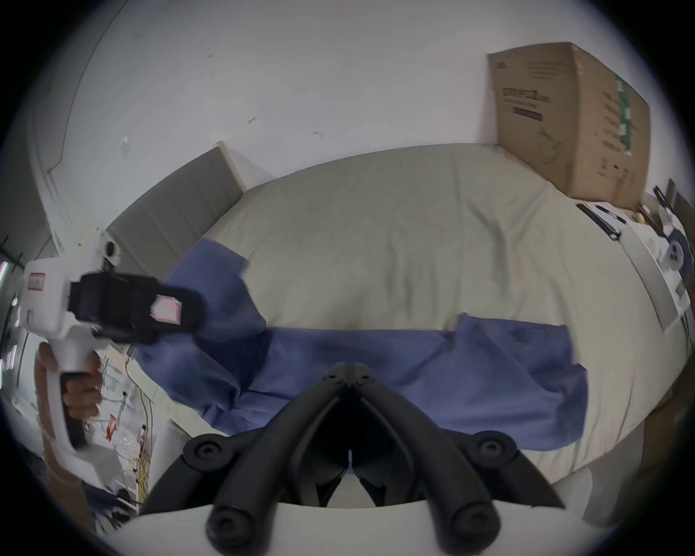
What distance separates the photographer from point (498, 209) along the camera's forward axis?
0.366m

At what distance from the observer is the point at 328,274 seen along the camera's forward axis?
370mm

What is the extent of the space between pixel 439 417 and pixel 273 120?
1298 mm

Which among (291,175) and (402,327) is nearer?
(402,327)

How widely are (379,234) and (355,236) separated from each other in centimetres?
5.2

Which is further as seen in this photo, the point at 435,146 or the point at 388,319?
the point at 435,146

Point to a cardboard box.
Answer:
(572, 120)

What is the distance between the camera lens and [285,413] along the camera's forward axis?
0.063 meters

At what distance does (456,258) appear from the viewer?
31.0cm

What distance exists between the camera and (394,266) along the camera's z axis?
0.338 meters

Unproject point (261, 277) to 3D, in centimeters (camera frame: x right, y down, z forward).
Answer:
(-18.7, -0.2, 42.5)

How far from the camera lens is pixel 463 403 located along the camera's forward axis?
0.547ft

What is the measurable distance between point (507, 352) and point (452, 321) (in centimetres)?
8.3

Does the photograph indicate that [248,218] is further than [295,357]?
Yes

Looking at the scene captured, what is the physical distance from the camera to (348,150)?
0.947 meters

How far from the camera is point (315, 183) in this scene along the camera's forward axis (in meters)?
0.768

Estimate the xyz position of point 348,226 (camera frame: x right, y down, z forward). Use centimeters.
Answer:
(0.3, -12.0, 46.2)

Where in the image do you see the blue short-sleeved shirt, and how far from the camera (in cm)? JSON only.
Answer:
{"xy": [377, 361], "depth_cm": 23.4}

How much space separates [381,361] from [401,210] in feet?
1.143
